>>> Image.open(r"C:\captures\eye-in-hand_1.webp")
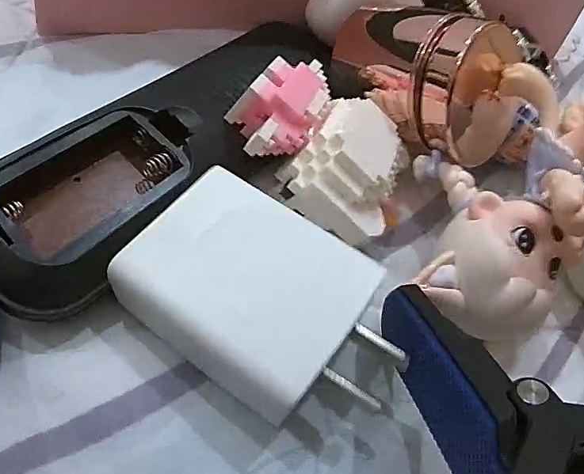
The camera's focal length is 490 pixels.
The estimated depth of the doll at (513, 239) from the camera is 11 centimeters.
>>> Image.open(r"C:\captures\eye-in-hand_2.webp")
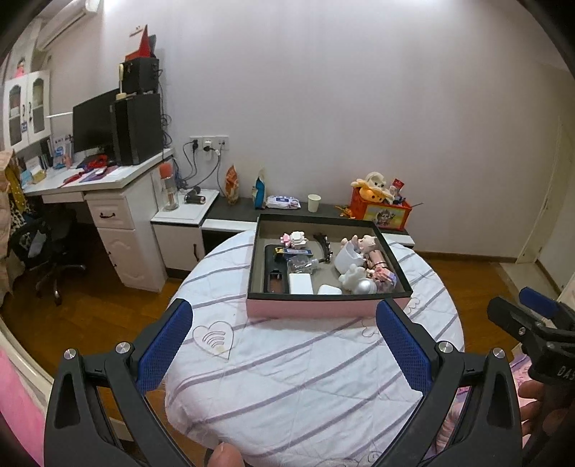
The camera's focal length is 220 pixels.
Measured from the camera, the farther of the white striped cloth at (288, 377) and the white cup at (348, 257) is the white cup.
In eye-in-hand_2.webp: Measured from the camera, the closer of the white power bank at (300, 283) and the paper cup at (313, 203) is the white power bank.
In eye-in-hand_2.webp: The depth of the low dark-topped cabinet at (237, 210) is 123 centimeters.
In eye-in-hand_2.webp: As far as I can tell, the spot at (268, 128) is 114 centimeters from the camera.
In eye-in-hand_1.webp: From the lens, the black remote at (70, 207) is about 11 centimeters away.
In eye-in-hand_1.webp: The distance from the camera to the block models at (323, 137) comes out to 13 centimeters.
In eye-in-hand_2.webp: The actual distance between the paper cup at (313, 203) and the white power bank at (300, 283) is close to 92 centimeters.
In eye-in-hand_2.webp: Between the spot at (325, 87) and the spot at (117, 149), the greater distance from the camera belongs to the spot at (325, 87).
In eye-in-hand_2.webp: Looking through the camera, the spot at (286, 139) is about 117 centimeters away.
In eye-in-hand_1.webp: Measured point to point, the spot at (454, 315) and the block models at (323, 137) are 6 centimeters apart.
